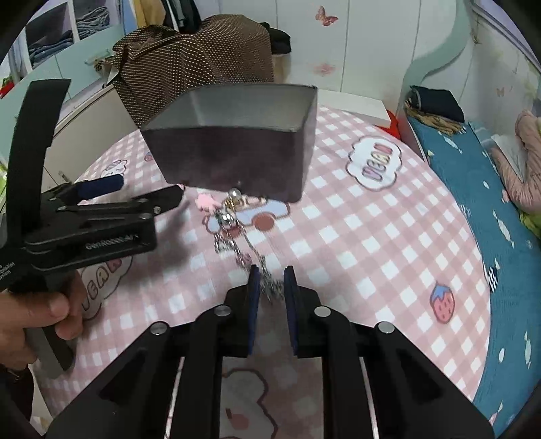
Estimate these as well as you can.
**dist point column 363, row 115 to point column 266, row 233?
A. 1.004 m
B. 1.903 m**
A

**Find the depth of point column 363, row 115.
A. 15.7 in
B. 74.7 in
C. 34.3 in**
C

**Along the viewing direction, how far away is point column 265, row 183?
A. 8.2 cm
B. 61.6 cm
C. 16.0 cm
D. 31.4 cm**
C

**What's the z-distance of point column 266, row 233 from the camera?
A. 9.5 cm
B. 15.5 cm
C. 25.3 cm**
B

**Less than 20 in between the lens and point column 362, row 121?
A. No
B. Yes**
B

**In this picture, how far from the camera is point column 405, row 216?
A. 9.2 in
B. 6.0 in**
B

